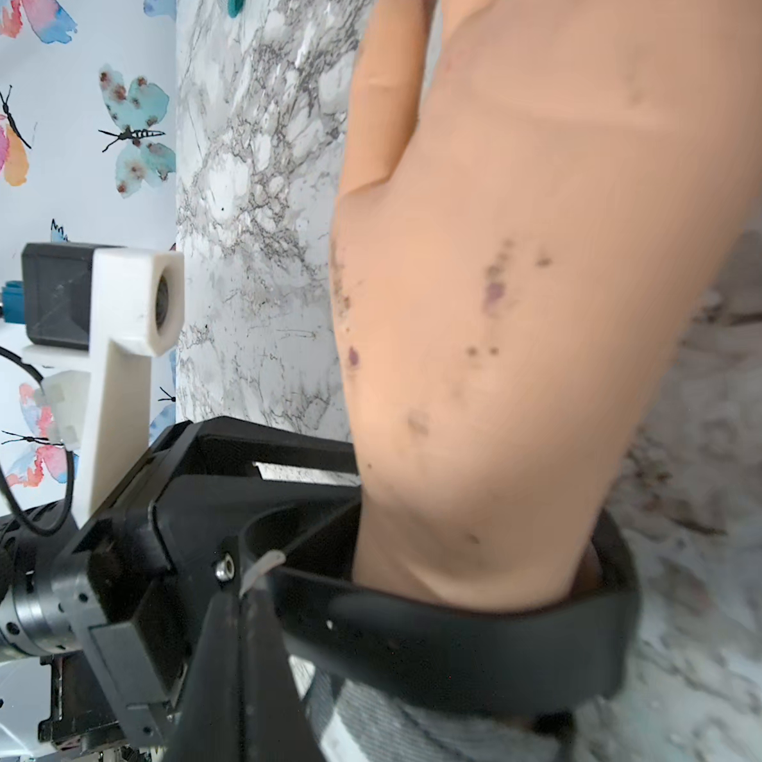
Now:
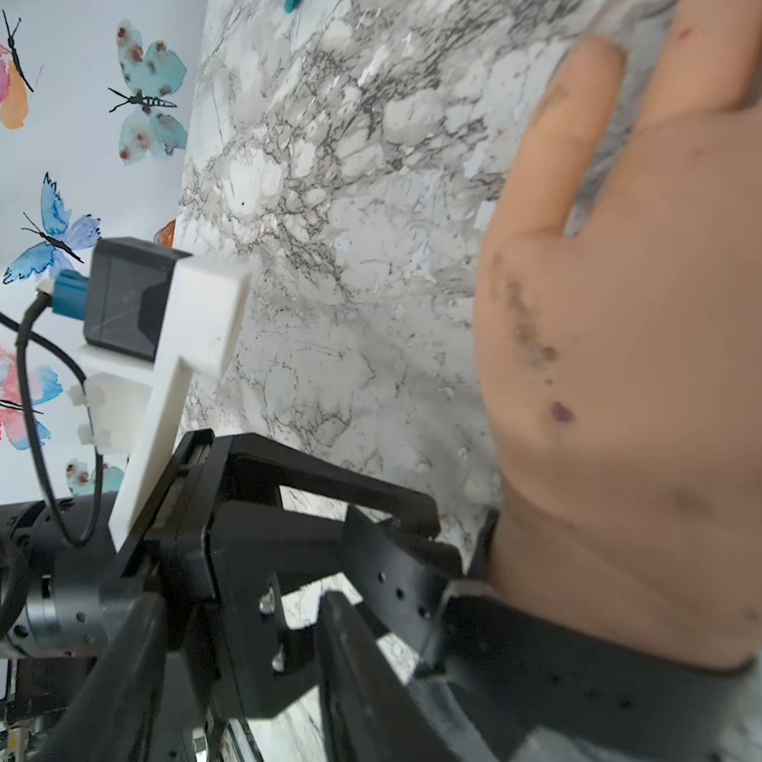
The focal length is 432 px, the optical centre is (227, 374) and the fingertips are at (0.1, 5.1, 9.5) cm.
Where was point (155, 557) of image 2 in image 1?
[111, 535]
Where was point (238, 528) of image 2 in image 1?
[187, 498]
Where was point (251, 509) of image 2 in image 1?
[207, 480]
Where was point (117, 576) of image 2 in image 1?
[68, 553]
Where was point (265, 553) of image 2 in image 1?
[215, 519]
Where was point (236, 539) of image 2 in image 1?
[183, 508]
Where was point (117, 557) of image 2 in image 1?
[74, 538]
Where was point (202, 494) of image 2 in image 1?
[160, 474]
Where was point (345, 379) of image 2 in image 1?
[320, 358]
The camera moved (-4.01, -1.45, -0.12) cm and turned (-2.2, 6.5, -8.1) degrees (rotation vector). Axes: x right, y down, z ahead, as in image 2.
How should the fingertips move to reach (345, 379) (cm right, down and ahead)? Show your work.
In image 1: (320, 358)
Lens distortion: small
With the camera's turn undone = (320, 358) rotated by (2.2, -6.5, 8.1) degrees = (272, 351)
Disparity in x = 272 − 345 = -73 px
Pixels from centre = 272 − 227 = 45 px
Depth = (focal length × move right − pixels from centre × move ahead) / disparity = (432 × (-4.01) − 45 × (-0.12)) / (-73) = (-1732.32 − (-5.4)) / (-73) = -1726.92 / (-73) = 23.7 cm
Right of the camera = (x − centre x) × depth / focal length = (345 − 227) × 23.7 / 432 = 6.5 cm
Down from the camera = (y − centre y) × depth / focal length = (379 − 374) × 23.7 / 432 = 0.3 cm
Offset = (right, down, depth) − fingertips = (6.5, 0.3, 23.7) − (0.1, 5.1, 9.5) = (6.4, -4.8, 14.2) cm
Between the fingers? no
